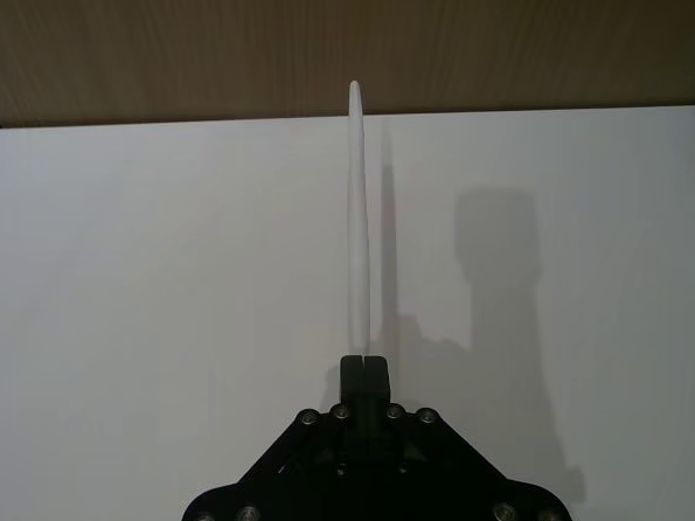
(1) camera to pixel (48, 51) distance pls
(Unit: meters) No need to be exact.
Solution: 0.31 metres
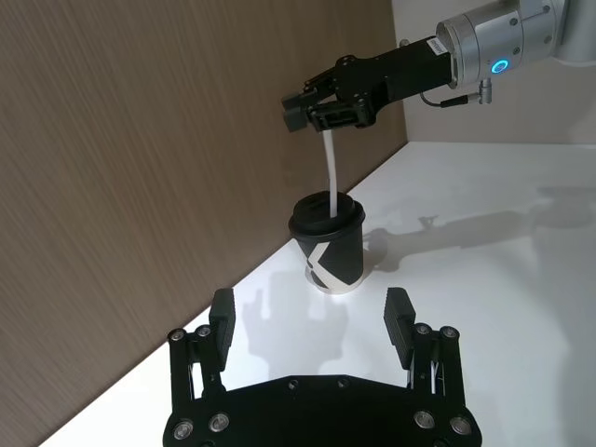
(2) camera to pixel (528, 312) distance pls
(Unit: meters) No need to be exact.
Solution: 0.37 metres
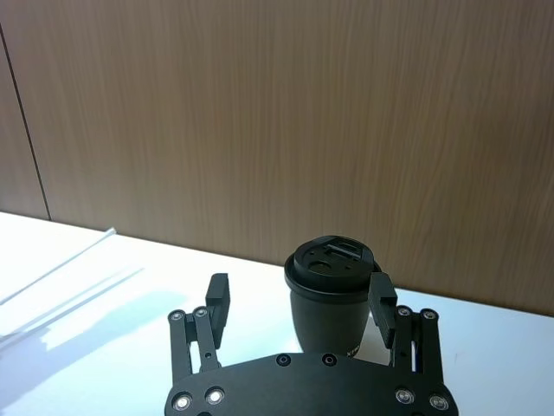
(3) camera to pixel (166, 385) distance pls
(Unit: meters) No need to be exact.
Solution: 0.31 metres
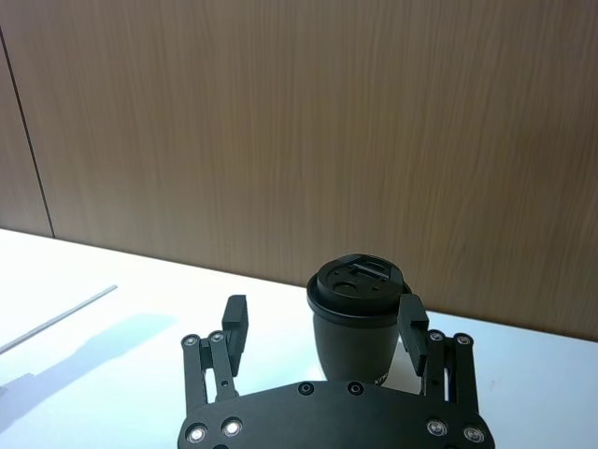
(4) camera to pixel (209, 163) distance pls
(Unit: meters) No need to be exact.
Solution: 0.47 metres
